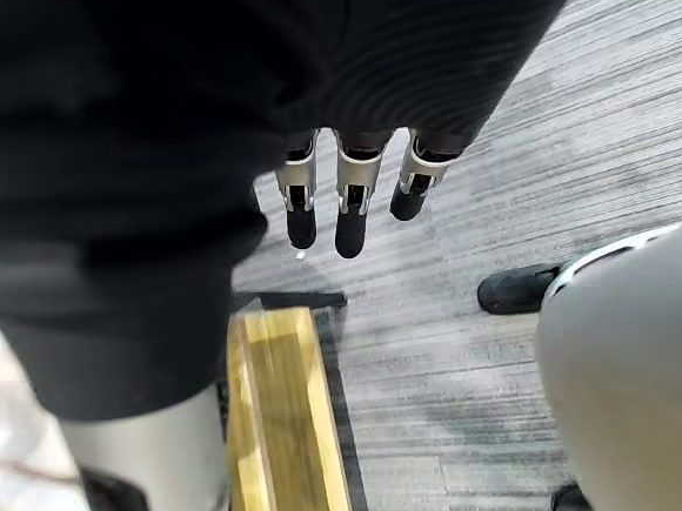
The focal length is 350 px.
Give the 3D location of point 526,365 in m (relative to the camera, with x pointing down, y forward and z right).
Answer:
(0.158, 0.510, 0.263)

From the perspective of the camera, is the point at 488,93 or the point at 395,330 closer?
the point at 488,93

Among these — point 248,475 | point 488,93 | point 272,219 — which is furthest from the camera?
point 272,219

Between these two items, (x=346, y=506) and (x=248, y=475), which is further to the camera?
(x=346, y=506)

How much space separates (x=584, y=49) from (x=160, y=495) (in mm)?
666

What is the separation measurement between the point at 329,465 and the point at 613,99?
64.9cm

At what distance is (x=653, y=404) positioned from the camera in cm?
10.8

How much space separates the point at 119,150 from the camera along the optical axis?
0.04m

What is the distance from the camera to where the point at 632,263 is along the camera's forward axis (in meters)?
0.13

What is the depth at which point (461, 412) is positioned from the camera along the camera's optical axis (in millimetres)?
539

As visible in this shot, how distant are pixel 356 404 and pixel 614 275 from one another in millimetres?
540

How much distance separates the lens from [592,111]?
497mm

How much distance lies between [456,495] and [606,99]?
0.60 m

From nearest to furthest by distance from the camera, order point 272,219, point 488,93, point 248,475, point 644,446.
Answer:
point 488,93 < point 644,446 < point 248,475 < point 272,219

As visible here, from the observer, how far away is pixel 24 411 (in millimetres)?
202

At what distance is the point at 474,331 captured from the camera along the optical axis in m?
0.54

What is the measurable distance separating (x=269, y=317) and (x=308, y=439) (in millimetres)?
196

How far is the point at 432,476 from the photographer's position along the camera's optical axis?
55.0cm

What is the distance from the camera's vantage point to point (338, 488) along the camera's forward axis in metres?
0.51

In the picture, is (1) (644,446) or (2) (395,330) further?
(2) (395,330)

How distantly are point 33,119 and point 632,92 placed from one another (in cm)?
64.2

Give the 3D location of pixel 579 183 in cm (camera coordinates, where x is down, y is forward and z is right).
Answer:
(-9.8, 49.7, 32.4)

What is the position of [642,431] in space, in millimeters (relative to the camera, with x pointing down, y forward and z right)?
(55, 111, 94)
